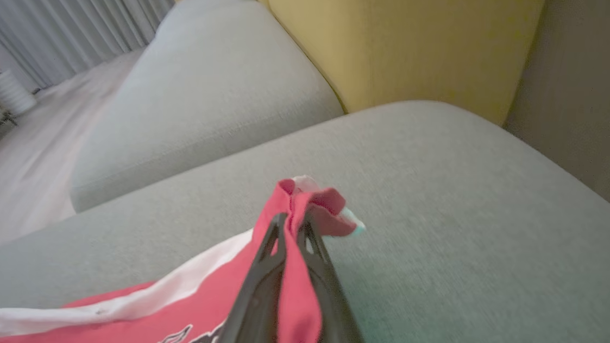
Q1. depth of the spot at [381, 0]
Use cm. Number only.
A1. 37.0

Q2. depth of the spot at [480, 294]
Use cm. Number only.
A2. 15.9

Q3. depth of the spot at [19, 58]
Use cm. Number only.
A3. 271.3

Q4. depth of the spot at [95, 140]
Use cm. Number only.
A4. 53.1

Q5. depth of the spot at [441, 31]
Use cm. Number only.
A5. 39.4

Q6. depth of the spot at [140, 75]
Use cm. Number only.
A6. 74.9

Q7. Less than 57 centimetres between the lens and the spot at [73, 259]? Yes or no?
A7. Yes.

